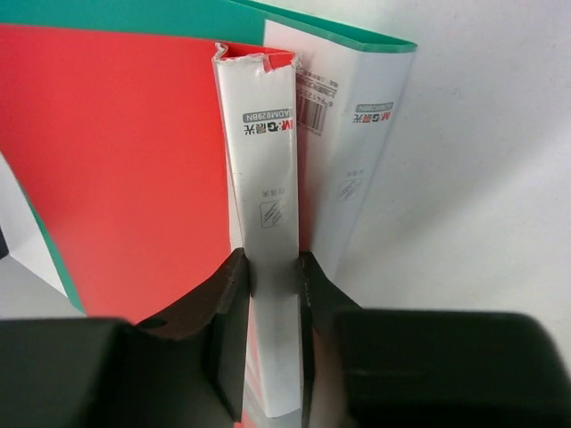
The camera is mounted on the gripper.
- Is the point at [491, 171] or the point at [200, 220] the nearer one?
= point at [491, 171]
- So which is further, the point at [355, 221] or the point at [503, 49]?
= point at [355, 221]
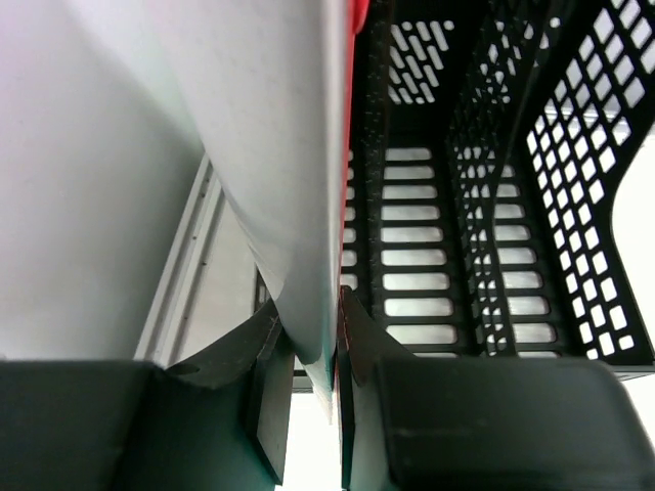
- Is the point at [214, 204] or the point at [321, 475] the nearer one?
= point at [321, 475]
- So which is further, the point at [618, 43] or the point at [70, 217]?
= point at [70, 217]
